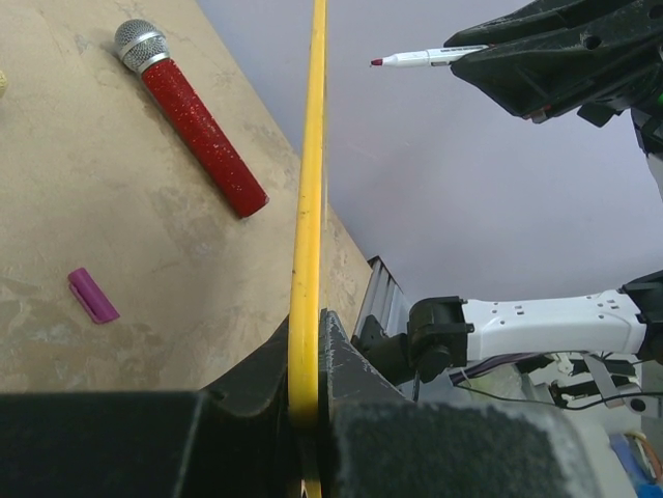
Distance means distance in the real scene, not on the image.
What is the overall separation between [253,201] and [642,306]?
0.463 meters

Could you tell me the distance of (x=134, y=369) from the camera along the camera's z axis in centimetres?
28.2

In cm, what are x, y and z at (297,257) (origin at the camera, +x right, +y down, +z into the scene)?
(-0.9, 0.1, 9.2)

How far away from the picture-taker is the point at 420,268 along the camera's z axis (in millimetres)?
807

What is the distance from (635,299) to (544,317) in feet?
0.363

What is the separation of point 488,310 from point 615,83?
29.6 cm

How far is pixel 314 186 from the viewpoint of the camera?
106 mm

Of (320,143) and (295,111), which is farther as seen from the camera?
(295,111)

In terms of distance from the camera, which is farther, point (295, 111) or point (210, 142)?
point (295, 111)

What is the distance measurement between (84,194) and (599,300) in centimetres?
54.5

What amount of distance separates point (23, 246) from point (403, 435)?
30.5 centimetres

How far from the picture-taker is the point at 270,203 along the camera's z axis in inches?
21.87

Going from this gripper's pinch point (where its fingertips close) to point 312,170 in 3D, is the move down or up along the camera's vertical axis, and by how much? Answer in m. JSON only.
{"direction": "up", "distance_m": 0.047}

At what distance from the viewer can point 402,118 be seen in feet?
2.272

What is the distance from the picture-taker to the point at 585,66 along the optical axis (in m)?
0.254

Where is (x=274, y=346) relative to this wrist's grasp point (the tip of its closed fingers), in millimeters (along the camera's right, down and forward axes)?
(-8, 0, -44)

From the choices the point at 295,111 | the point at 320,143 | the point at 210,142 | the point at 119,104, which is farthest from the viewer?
the point at 295,111

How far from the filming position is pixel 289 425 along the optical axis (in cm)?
8.0

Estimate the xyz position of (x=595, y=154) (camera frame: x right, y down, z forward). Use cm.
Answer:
(42.0, -16.0, 65.3)

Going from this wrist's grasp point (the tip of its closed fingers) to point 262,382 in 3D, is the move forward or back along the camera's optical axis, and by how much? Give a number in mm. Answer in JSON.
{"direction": "back", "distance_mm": 66}

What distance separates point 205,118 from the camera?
43.7 centimetres

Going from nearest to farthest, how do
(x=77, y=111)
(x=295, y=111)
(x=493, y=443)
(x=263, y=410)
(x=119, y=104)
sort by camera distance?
(x=493, y=443) < (x=263, y=410) < (x=77, y=111) < (x=119, y=104) < (x=295, y=111)

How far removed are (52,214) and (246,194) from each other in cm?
20.6

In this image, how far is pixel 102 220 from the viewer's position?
1.031ft

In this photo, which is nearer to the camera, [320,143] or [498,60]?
[320,143]

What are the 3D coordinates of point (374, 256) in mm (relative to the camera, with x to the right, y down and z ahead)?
(73, 9, 813)

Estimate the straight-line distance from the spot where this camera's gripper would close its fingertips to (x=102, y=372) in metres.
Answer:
0.193
